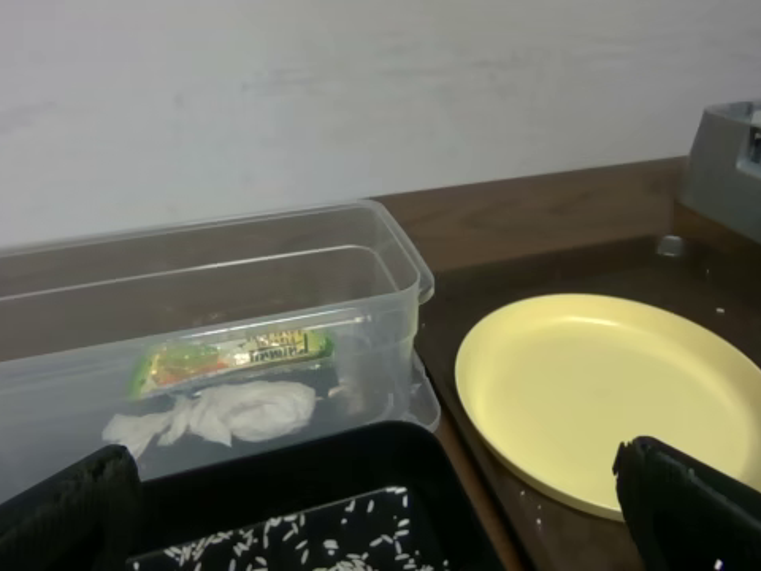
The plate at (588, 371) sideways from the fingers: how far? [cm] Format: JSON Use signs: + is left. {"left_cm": -14.4}
